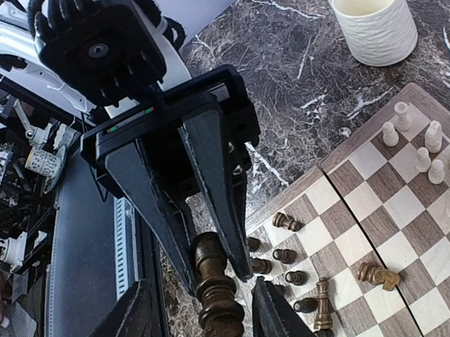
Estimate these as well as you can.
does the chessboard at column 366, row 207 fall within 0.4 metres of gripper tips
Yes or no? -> yes
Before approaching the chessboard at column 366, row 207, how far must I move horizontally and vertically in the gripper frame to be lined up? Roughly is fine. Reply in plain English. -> The in-plane displacement from the gripper axis to the chessboard at column 366, row 207 amounts to 0.15 metres to the right and 0.06 metres down.
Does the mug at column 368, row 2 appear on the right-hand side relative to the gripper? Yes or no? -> yes
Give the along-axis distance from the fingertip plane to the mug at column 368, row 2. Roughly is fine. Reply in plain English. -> The axial distance from the jaws to the mug at column 368, row 2 is 0.29 metres.
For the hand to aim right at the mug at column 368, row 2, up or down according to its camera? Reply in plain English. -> Per the wrist feed, pointing the jaws at the mug at column 368, row 2 needs a move up.
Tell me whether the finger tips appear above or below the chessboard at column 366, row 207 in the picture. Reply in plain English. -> In the picture, the finger tips are below the chessboard at column 366, row 207.
